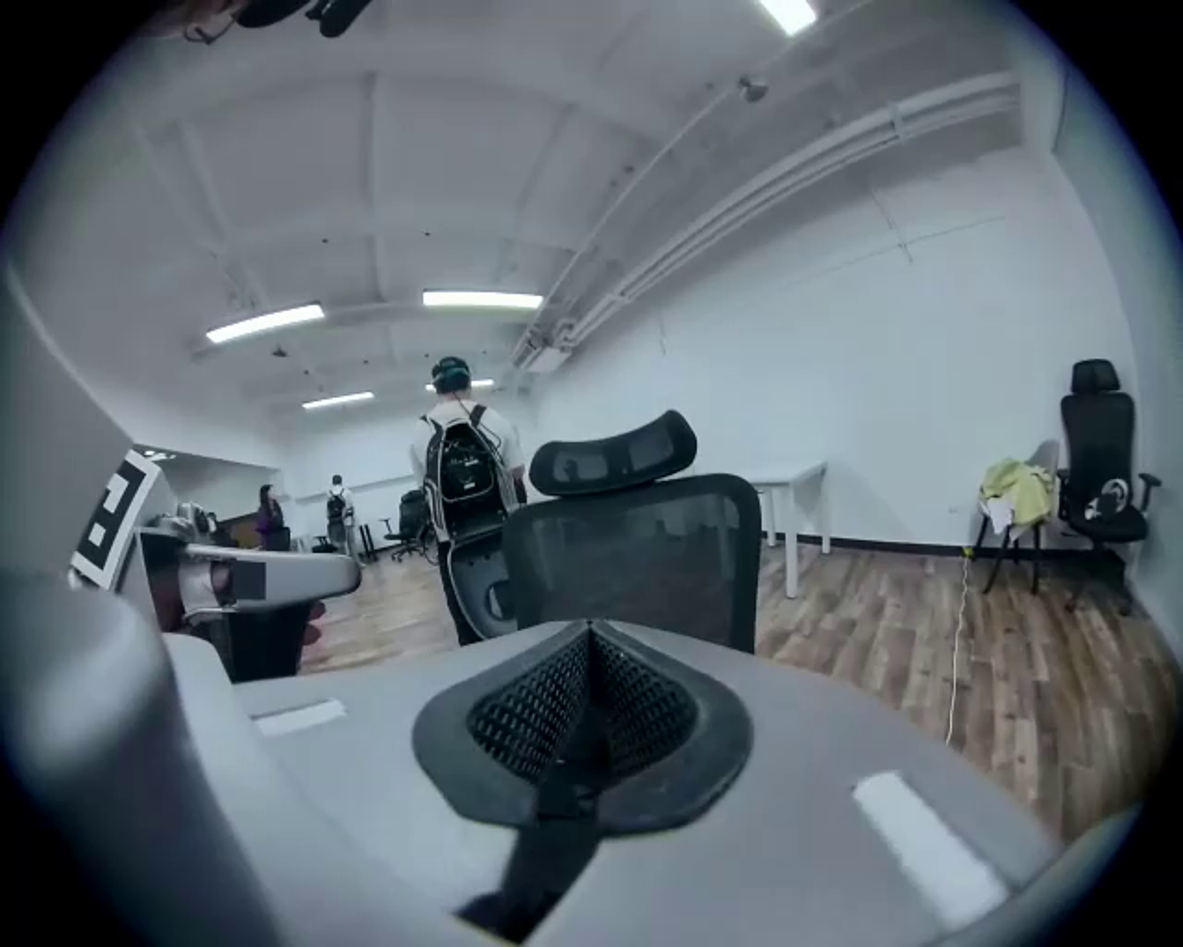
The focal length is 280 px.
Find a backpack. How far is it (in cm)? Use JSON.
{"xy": [466, 481], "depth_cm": 105.3}
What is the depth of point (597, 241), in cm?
273.3
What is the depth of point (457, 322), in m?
3.674
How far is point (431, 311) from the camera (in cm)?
313.6
